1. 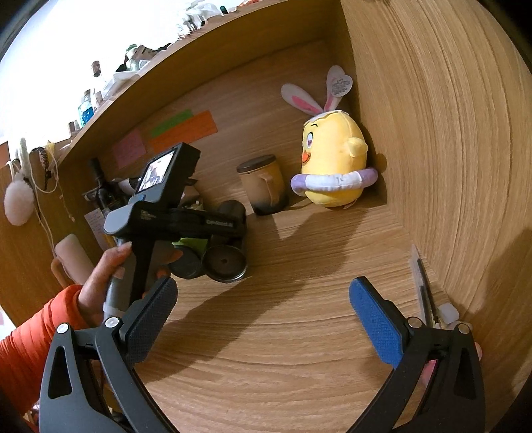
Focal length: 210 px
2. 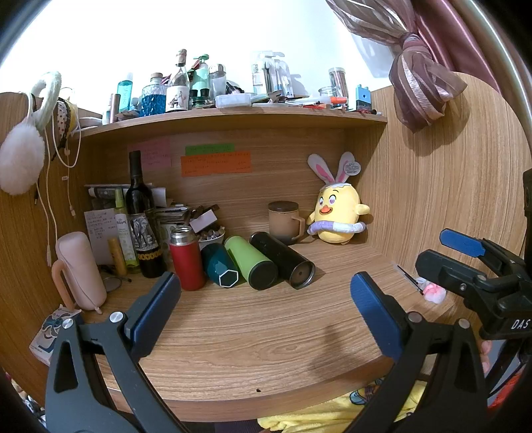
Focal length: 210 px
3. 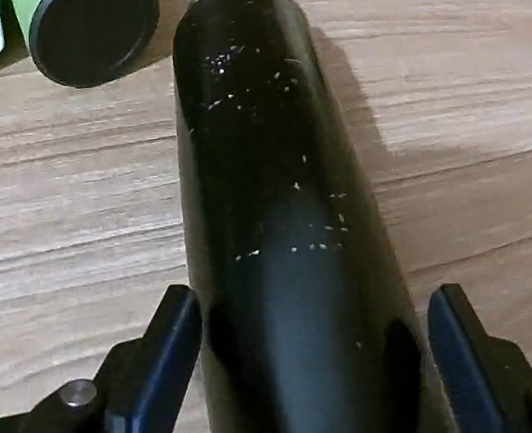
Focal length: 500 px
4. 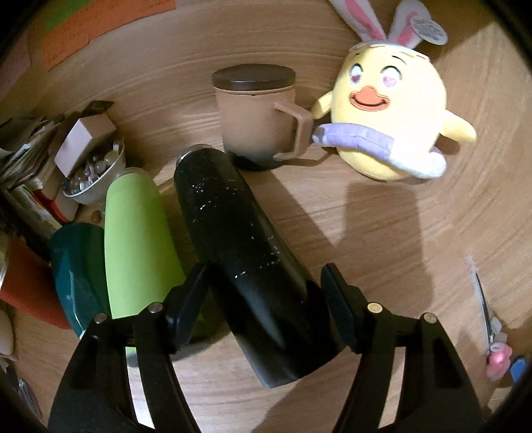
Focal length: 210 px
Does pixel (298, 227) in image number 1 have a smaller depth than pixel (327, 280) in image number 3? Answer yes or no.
No.
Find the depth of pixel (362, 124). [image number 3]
24.6 cm.
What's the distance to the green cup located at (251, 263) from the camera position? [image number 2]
39.2 cm.
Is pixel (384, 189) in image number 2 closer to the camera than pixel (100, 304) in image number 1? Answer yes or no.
No.
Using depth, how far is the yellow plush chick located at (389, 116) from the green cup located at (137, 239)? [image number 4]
24.6 cm.
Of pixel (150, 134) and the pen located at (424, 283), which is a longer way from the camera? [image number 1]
Pixel (150, 134).
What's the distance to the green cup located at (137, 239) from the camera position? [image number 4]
12.6 cm.
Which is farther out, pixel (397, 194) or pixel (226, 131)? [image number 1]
Pixel (226, 131).
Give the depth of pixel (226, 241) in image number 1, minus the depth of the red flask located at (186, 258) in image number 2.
-7.5 cm.
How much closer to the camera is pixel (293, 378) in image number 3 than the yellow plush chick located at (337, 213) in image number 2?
43.4 cm.
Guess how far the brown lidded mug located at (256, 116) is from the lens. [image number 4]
18.4 cm.
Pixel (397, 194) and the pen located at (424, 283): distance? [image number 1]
14.6 cm.
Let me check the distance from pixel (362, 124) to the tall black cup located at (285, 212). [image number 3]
13.3 cm.
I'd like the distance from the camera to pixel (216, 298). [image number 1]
26.3 cm.
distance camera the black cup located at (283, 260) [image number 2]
41.5 cm.
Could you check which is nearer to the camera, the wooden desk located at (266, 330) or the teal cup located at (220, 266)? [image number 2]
The wooden desk.
